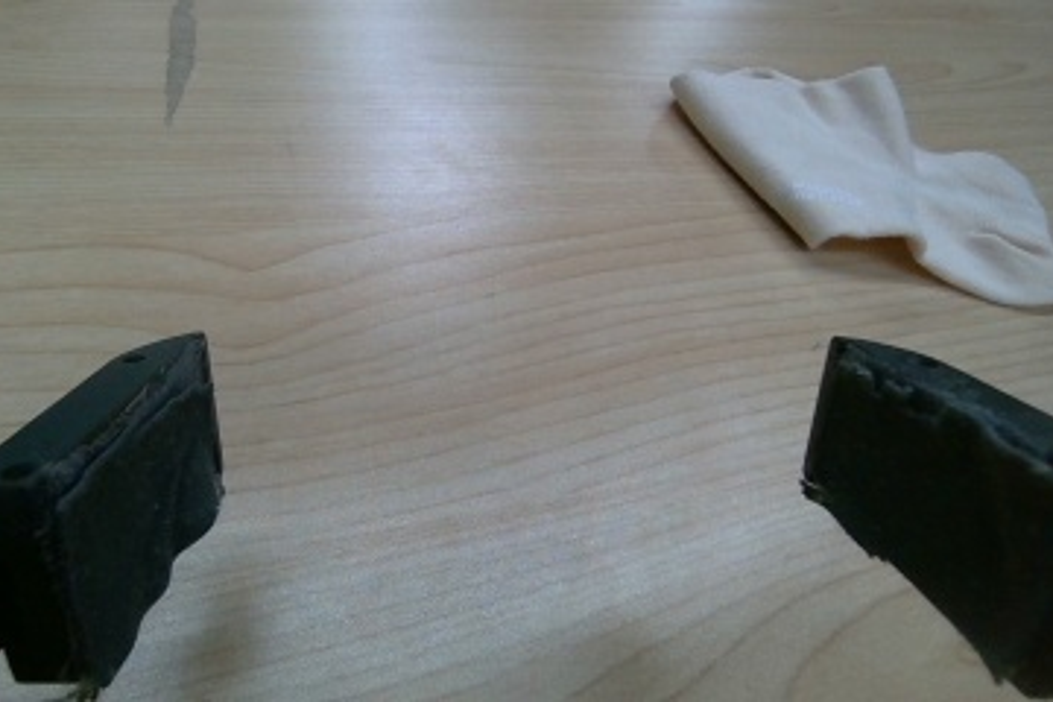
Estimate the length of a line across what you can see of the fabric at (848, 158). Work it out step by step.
Physical span ~ 12.1 cm
Endpoints: (734, 73), (1042, 305)
Span in pixels = sqrt((1042 - 734)**2 + (305 - 73)**2) = 386 px
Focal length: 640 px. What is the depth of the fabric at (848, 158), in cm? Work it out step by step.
Distance from the camera = focal length * physical span / span in pixels = 640 * 12.1 / 386 = 20.1 cm
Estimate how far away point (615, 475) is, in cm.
13.2
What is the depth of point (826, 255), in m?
0.192
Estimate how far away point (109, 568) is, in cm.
6.5
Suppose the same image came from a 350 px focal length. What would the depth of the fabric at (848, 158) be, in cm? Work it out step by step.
Distance from the camera = focal length * physical span / span in pixels = 350 * 12.1 / 386 = 11.0 cm
